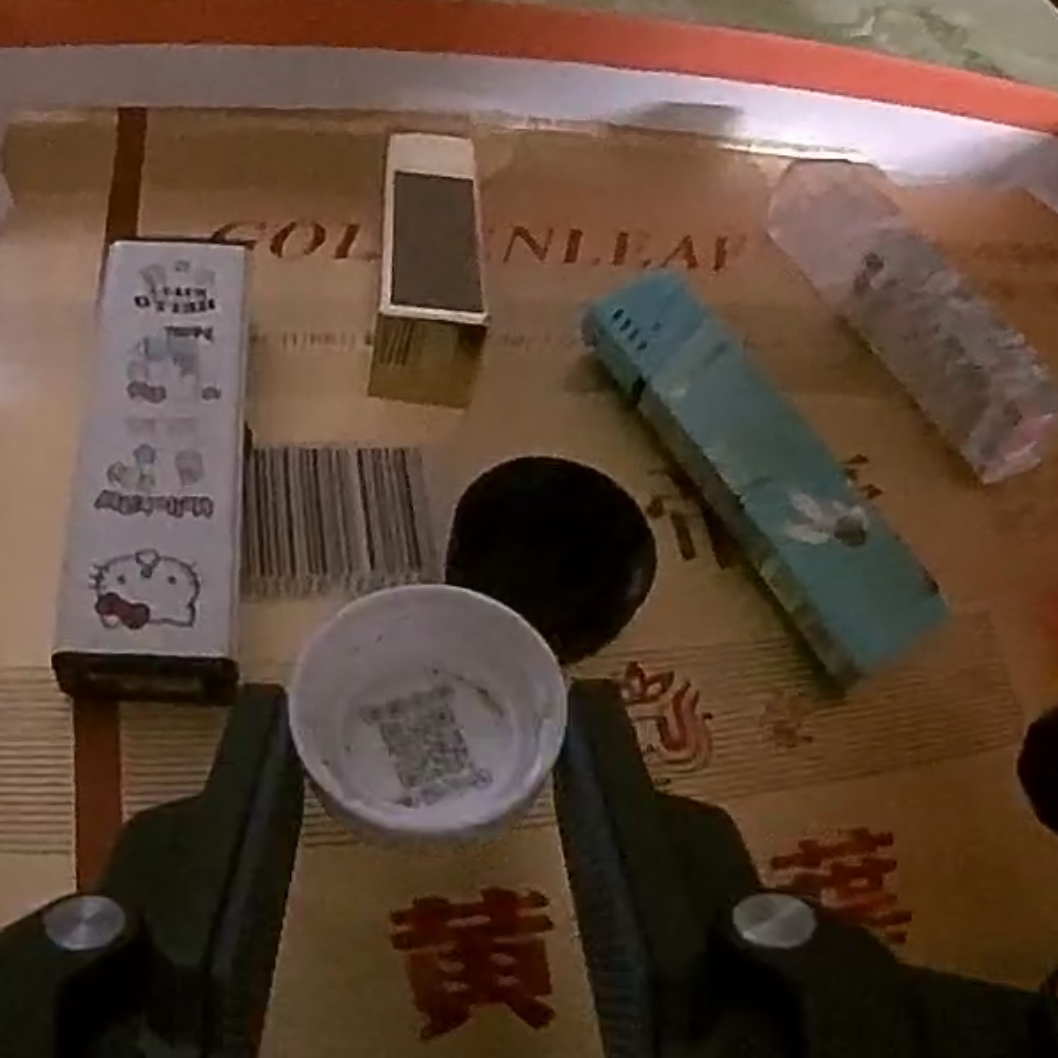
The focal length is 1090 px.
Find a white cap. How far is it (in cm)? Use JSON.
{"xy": [426, 740], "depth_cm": 11.6}
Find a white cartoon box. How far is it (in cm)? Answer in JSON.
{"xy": [161, 472], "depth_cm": 15.1}
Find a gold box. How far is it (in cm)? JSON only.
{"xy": [431, 267], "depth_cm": 17.8}
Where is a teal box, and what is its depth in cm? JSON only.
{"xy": [755, 498], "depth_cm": 16.9}
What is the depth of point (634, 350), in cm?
18.3
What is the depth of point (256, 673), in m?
0.147
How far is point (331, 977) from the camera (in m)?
0.124
